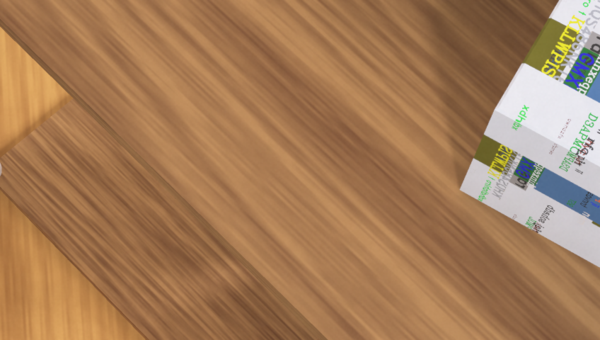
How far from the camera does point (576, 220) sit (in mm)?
407

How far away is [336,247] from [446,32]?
91 mm

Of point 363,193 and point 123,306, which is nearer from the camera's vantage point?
point 363,193

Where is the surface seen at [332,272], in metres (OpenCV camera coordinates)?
(0.010, 0.033, 0.421)

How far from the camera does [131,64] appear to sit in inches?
17.60

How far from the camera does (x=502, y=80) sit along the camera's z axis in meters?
0.452

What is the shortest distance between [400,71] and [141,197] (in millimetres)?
299

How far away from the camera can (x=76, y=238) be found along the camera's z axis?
70.7 cm

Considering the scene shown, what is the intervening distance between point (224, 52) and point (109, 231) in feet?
0.921

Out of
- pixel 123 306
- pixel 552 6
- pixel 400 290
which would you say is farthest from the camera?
pixel 123 306

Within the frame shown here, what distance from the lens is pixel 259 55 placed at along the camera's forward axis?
451mm

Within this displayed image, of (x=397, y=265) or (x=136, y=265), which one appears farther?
(x=136, y=265)

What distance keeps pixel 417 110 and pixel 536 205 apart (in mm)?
57

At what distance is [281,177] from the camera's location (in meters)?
0.433

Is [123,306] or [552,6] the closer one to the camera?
[552,6]

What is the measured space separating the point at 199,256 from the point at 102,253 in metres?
0.053

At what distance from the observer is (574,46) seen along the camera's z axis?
386 mm

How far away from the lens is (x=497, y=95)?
1.475ft

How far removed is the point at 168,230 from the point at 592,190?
0.364 m

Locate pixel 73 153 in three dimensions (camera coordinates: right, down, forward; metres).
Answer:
(-0.127, -0.009, 0.727)

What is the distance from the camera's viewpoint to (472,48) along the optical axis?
456mm

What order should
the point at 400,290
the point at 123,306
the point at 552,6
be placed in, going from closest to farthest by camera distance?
the point at 400,290
the point at 552,6
the point at 123,306

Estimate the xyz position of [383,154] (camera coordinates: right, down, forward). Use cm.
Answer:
(2.8, -0.5, 43.9)
